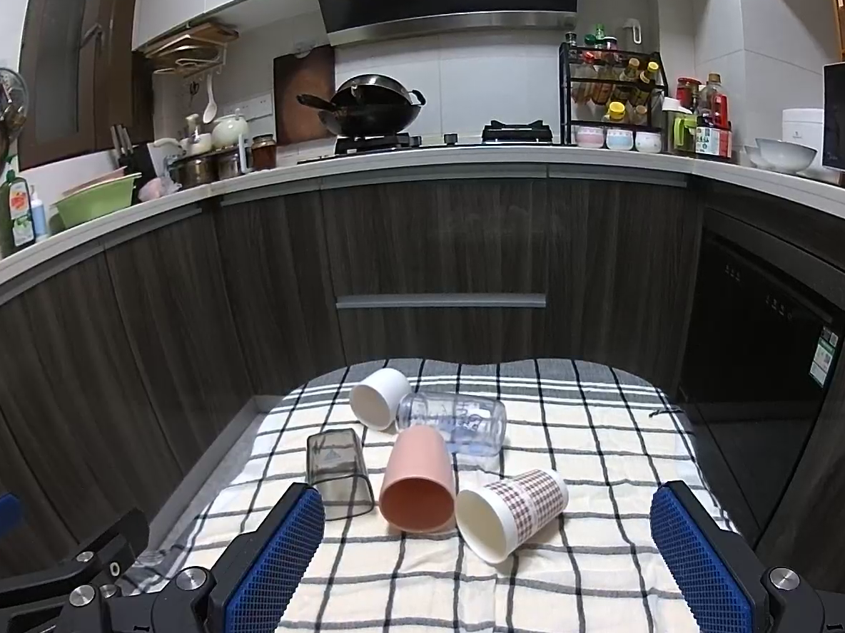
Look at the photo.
- Rotate the picture so its left edge becomes the top. Is the white cup at (498,517) now above or below the wok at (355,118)?
- below
- Which would be the incorrect pick if the instruction was 'take the one on the left in this view', the white cup at (498,517) or the wok?
- the white cup
- The spice rack at (573,70) never gets reached by a sideways scan starting at the image centre if the scan goes which way, left or right?
- left
